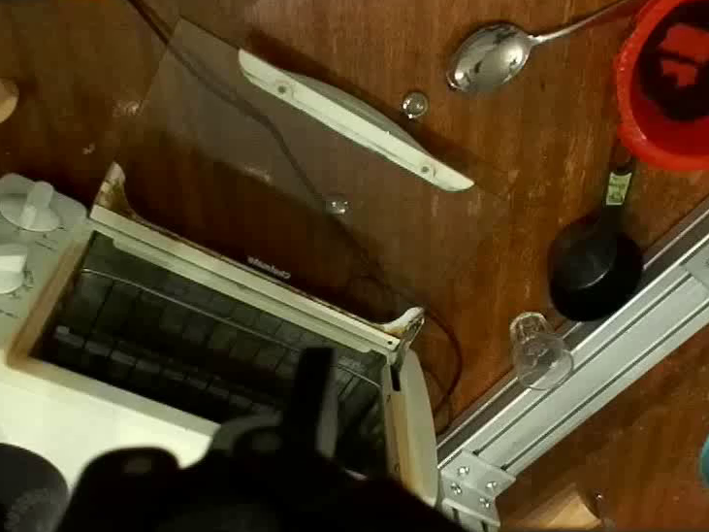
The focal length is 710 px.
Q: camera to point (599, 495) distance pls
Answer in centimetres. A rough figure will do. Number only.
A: 82
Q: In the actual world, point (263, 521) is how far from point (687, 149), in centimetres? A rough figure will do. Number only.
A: 52
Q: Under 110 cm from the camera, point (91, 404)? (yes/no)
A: Yes.
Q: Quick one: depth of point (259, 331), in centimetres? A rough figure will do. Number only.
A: 59
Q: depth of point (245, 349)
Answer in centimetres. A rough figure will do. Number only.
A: 60
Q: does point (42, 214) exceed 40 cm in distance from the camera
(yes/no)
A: Yes.
